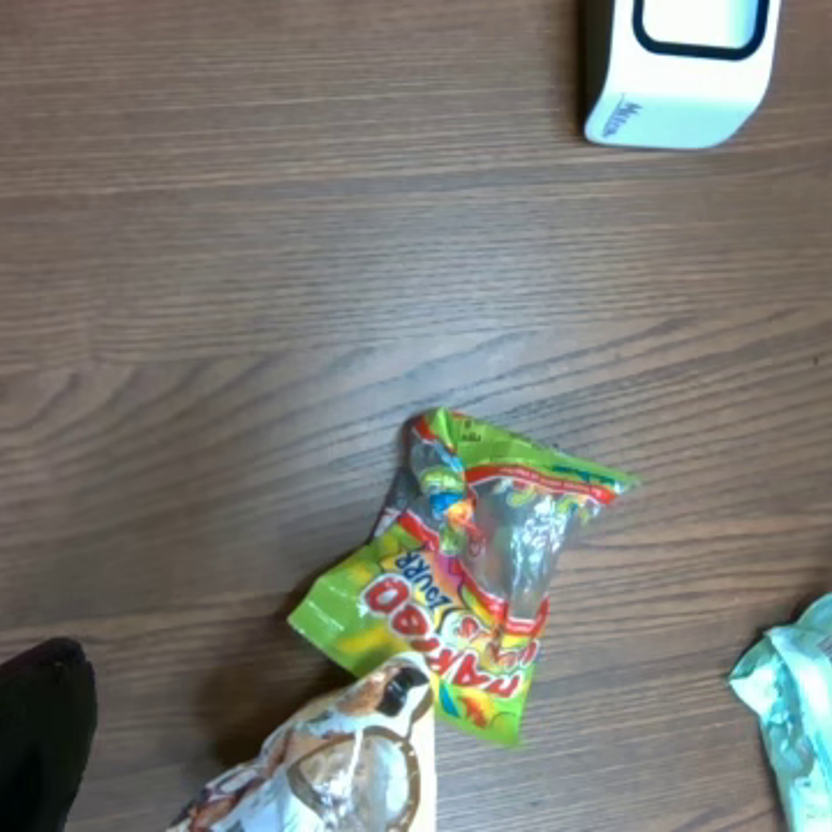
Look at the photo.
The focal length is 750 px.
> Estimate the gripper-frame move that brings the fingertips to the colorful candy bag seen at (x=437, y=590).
left 2.1 cm, then down 16.5 cm, then forward 22.2 cm
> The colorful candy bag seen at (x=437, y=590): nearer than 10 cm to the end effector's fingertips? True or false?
false
